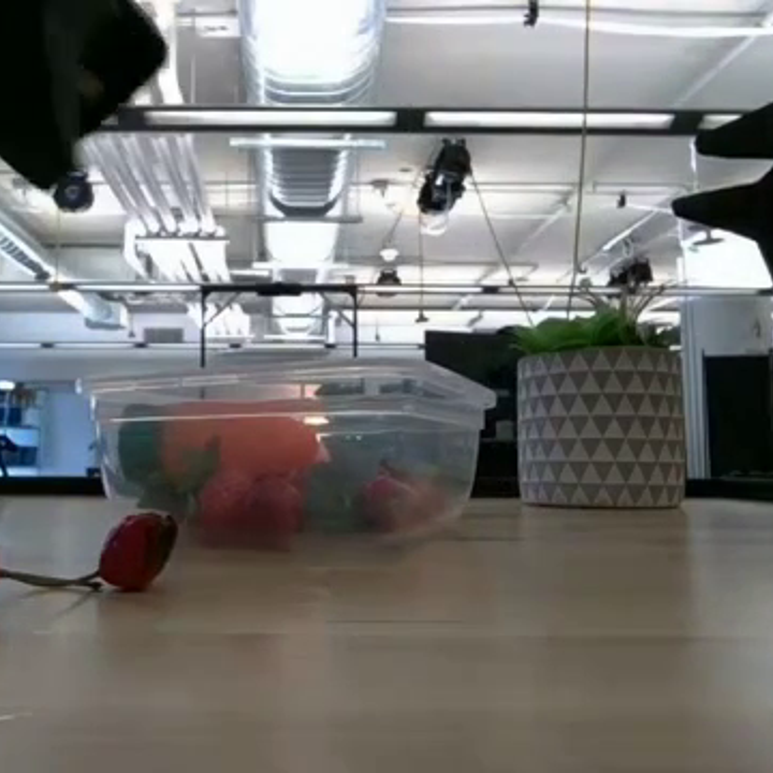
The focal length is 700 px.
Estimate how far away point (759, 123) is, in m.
0.374
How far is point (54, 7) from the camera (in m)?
0.201
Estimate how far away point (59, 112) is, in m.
0.184
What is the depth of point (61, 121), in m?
0.183
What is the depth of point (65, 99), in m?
0.190
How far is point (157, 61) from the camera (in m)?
0.254
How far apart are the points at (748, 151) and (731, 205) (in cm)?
5.6
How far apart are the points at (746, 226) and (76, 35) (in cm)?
39.2
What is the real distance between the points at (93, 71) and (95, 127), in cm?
2.1
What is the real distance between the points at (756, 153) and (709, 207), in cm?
5.3
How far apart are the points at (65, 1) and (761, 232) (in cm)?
40.5
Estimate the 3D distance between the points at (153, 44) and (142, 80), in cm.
1.5
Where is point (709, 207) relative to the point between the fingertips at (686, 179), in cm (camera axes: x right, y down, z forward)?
2.2, 1.3, 1.4
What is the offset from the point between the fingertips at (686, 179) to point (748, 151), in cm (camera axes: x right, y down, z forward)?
1.3, -0.4, -3.5
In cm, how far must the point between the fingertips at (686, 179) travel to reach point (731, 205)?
4.0
